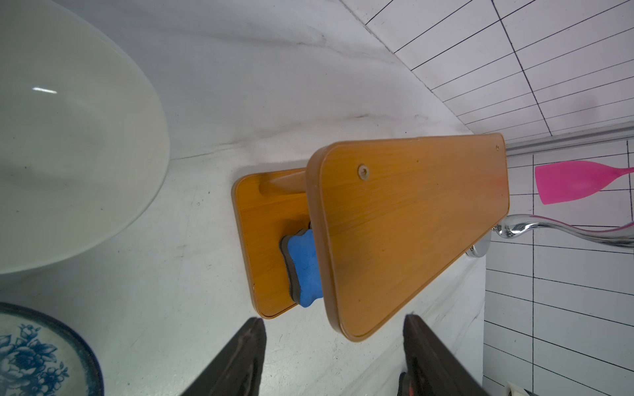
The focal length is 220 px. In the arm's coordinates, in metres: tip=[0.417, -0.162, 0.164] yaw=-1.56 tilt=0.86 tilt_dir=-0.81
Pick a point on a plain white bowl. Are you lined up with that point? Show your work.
Plain white bowl: at (84, 141)
Where the gripper would land, going straight down: (328, 325)
Error right in the picture ≈ -0.094 m
Error up in the picture ≈ 0.091 m
Picture right, in the arm's axes = (cos(yaw), sin(yaw)) = (cos(-1.56), sin(-1.56)) = (0.011, -1.000)
Picture up, in the arm's axes = (-sin(yaw), cos(yaw)) = (1.000, 0.011)
Move = error right × picture right + error up × picture up = -0.094 × (0.011, -1.000) + 0.091 × (1.000, 0.011) = (0.090, 0.095) m
Target = tip + move = (0.417, -0.162) + (0.090, 0.095) = (0.507, -0.067) m
Length of the move = √(0.090² + 0.095²) = 0.131 m
Lined up (within 0.02 m)? 0.131 ≥ 0.02, so no
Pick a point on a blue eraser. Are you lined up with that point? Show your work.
Blue eraser: at (296, 245)
Where the gripper would land, going straight down: (328, 325)
Error right in the picture ≈ 0.056 m (as if seen from straight overhead; perspective puts the point's pixel left of the landing spot)
Error up in the picture ≈ 0.016 m
Picture right, in the arm's axes = (cos(yaw), sin(yaw)) = (cos(-1.56), sin(-1.56)) = (0.011, -1.000)
Picture up, in the arm's axes = (-sin(yaw), cos(yaw)) = (1.000, 0.011)
Move = error right × picture right + error up × picture up = 0.056 × (0.011, -1.000) + 0.016 × (1.000, 0.011) = (0.017, -0.056) m
Target = tip + move = (0.417, -0.162) + (0.017, -0.056) = (0.434, -0.218) m
Length of the move = √(0.017² + (-0.056)²) = 0.059 m
Lined up (within 0.02 m)? 0.059 ≥ 0.02, so no
